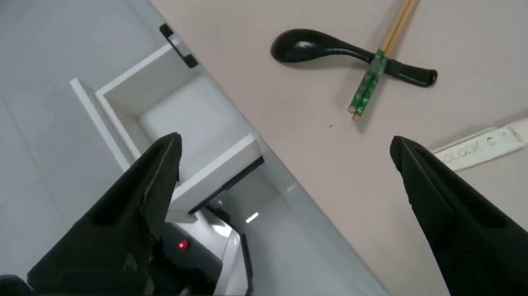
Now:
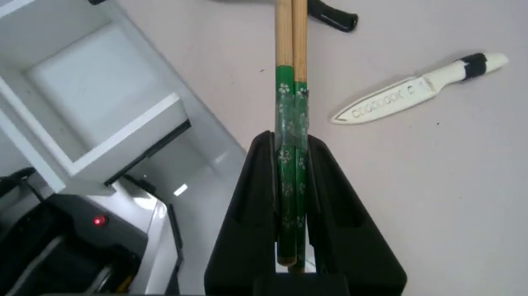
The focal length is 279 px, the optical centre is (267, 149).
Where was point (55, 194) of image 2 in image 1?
hidden
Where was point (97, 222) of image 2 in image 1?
[181, 245]
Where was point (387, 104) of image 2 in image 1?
[463, 157]
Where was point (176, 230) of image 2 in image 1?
[248, 259]
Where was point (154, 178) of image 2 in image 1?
[229, 207]
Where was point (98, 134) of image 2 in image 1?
[188, 171]
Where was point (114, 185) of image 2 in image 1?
[197, 214]
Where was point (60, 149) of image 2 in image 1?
hidden
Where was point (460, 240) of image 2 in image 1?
out of view
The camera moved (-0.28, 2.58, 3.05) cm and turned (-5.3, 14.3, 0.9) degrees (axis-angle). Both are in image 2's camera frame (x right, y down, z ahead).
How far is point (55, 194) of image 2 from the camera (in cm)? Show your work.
Same point in image 1: hidden, so can't triangulate
Depth: about 72.6 cm
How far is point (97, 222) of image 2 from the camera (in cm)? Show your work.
Same point in image 1: (181, 245)
Lens distortion: small
Corrected for the turn = (181, 245) rotated by (5.3, -14.3, -0.9) degrees = (102, 228)
Parallax in y = 228 - 222 = 6 px, too small to triangulate
Depth: about 73.3 cm
